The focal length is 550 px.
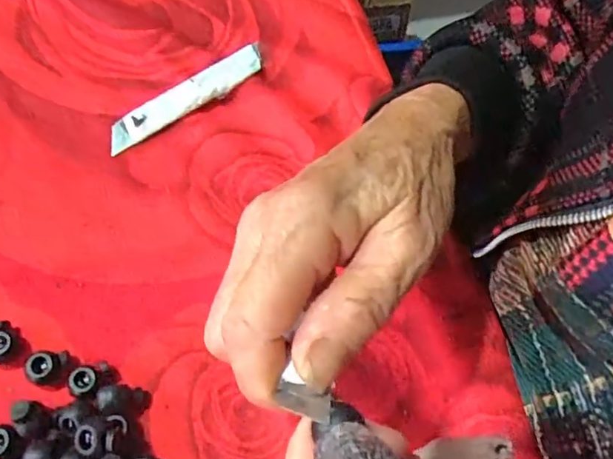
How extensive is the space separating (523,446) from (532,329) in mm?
51

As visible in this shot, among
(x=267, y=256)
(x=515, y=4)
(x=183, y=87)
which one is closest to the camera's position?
(x=267, y=256)

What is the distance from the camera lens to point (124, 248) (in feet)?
0.921

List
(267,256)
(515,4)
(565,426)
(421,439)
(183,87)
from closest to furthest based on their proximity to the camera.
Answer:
(267,256) < (565,426) < (421,439) < (515,4) < (183,87)

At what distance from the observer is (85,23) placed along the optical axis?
0.338 metres

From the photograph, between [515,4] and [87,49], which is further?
[87,49]

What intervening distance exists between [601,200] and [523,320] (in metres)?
0.071

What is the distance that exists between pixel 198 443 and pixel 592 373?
0.169 metres

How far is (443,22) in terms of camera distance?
107.7 cm

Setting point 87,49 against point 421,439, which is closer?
point 421,439

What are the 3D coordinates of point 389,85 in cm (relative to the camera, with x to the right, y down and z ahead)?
(5.0, -8.8, 33.6)

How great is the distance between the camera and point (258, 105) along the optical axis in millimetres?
317

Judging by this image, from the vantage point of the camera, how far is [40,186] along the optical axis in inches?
11.56

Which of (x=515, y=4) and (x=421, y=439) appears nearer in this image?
(x=421, y=439)

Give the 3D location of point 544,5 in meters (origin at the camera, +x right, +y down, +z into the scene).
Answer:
(0.117, -0.111, 0.274)

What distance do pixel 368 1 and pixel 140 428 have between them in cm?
91.3

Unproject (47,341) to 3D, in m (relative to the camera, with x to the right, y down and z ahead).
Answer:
(-0.125, 0.054, 0.263)

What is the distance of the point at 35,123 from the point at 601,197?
28.5 cm

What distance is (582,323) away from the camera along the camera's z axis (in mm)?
208

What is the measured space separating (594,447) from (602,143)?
11.6 centimetres

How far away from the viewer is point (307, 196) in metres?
0.172

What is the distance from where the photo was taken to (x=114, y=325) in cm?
26.8

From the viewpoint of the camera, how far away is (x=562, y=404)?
226 mm
